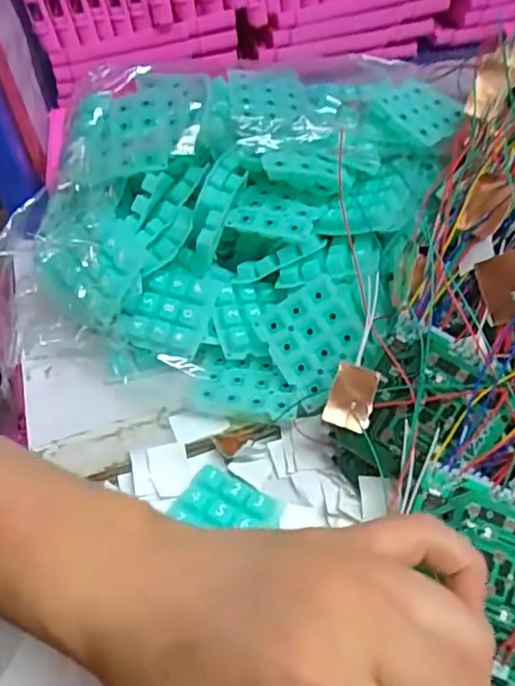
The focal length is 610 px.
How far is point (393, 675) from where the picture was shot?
162 millimetres

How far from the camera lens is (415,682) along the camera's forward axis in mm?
164

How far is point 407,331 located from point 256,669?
7.21 inches

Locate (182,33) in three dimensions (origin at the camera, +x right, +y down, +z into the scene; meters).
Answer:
(-0.065, -0.271, 0.526)

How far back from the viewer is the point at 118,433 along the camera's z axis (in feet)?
1.134

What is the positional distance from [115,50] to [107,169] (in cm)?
19.6

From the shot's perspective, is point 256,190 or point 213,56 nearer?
point 256,190

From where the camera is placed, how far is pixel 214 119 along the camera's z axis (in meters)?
0.352

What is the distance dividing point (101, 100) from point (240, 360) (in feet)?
0.592

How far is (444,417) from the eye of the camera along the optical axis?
0.292 m

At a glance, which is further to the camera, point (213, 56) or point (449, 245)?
point (213, 56)

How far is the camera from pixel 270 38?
1.727 ft

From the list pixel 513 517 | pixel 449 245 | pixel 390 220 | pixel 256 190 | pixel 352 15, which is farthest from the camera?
pixel 352 15

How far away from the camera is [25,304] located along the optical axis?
0.376 meters

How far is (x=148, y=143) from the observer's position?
0.357 metres

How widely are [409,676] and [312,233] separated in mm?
241

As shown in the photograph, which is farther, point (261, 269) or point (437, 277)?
point (261, 269)

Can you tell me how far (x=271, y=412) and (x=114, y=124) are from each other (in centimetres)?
20.2

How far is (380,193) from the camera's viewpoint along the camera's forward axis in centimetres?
35.0

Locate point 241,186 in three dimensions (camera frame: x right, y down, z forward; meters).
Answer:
(-0.009, -0.092, 0.358)

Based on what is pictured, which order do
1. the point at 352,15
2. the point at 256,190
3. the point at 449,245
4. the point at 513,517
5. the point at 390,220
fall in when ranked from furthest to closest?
1. the point at 352,15
2. the point at 256,190
3. the point at 390,220
4. the point at 449,245
5. the point at 513,517

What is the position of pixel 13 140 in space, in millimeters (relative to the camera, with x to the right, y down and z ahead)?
(-173, -144, 428)
